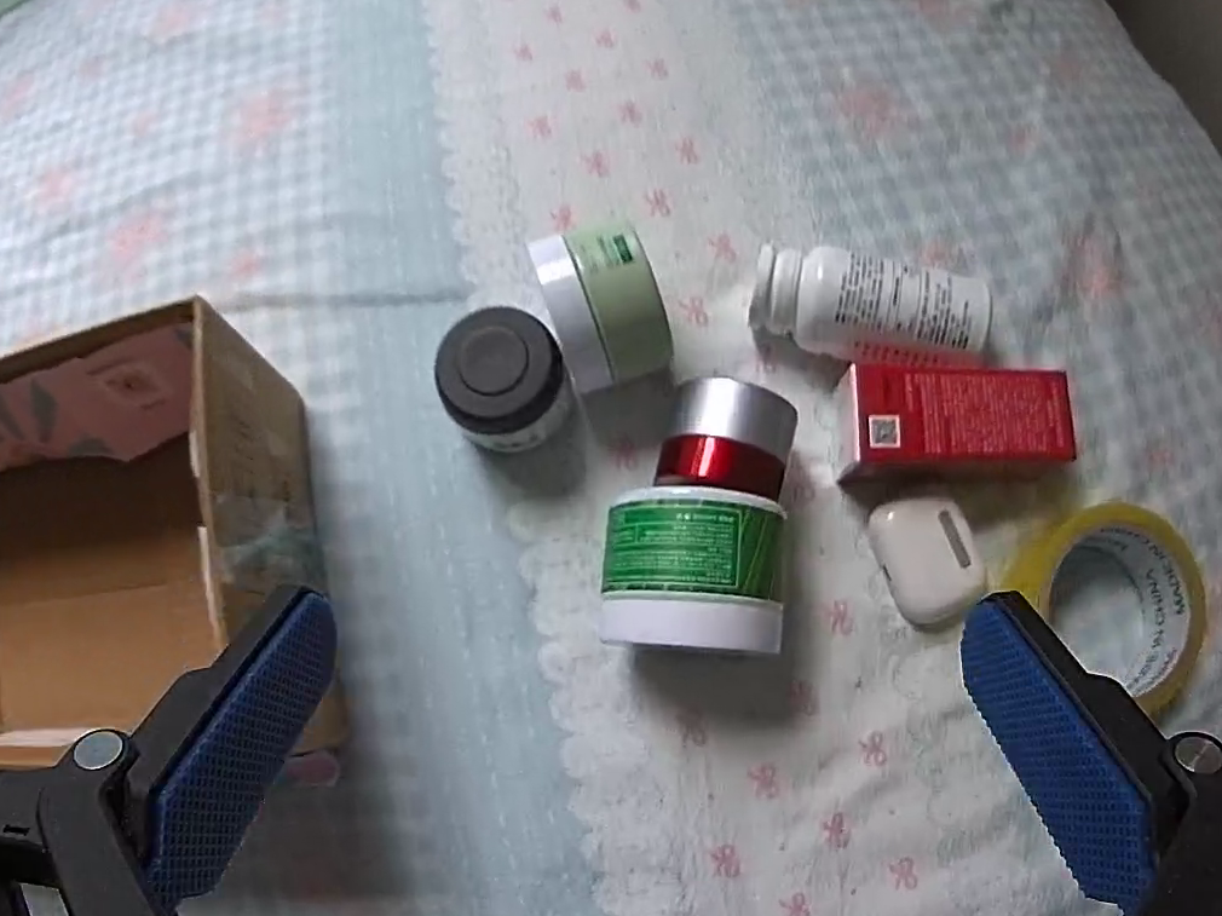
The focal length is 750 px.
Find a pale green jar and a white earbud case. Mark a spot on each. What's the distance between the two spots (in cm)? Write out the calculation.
Pale green jar: pixel (607, 306), depth ≈ 28.4 cm
White earbud case: pixel (922, 560), depth ≈ 29.2 cm
Gap in the image plane ≈ 16.6 cm
Depth gap = 29.2 - 28.4 = 0.8 cm
Straight-line distance = sqrt(gap in the image plane^2 + depth gap^2) = sqrt(16.6^2 + 0.8^2) = 16.6 cm
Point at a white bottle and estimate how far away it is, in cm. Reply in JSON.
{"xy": [877, 300], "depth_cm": 30.3}
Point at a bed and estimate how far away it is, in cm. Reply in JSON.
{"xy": [773, 853], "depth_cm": 25.8}
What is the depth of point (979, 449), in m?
0.285
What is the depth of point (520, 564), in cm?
30.6
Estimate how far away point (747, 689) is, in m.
0.287
